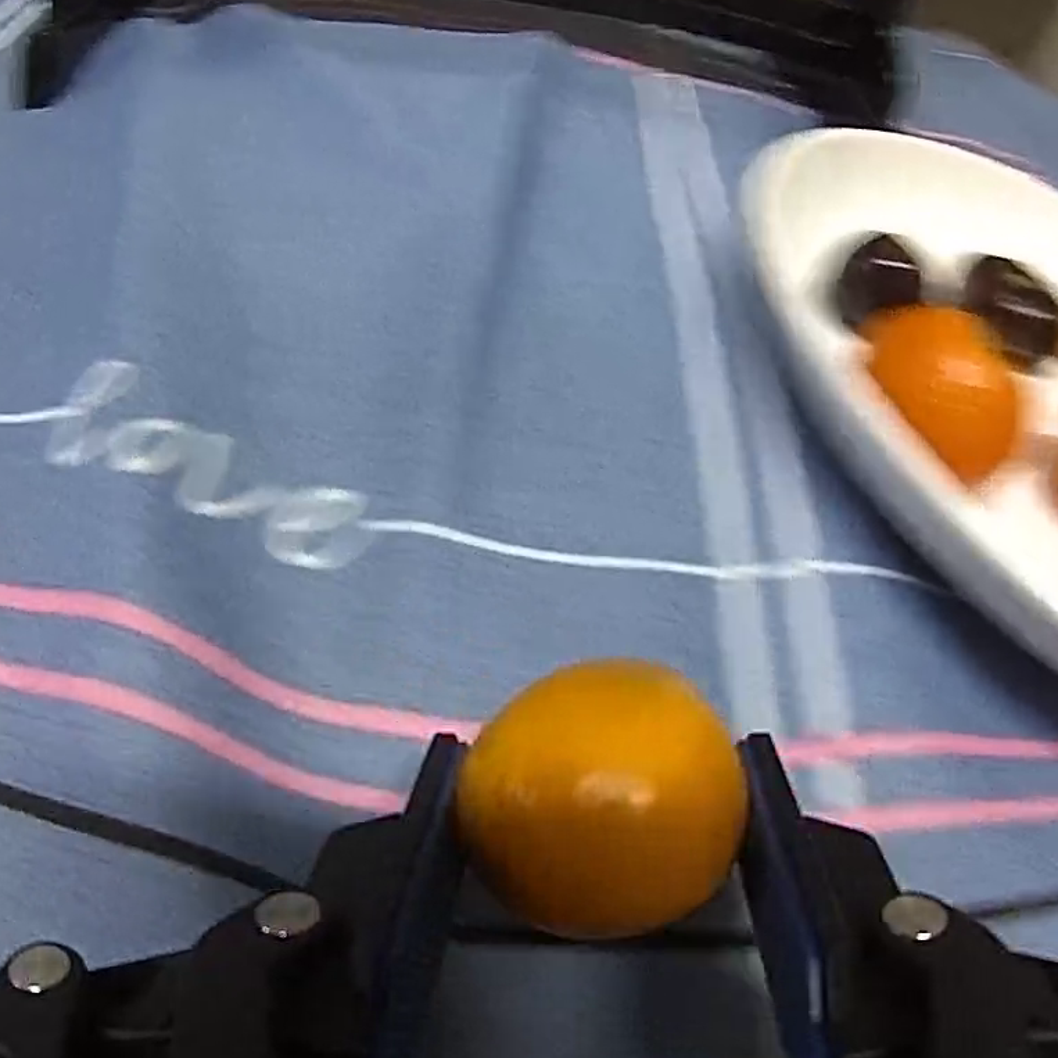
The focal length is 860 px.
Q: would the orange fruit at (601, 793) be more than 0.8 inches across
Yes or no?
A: yes
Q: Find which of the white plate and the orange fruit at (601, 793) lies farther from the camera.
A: white plate
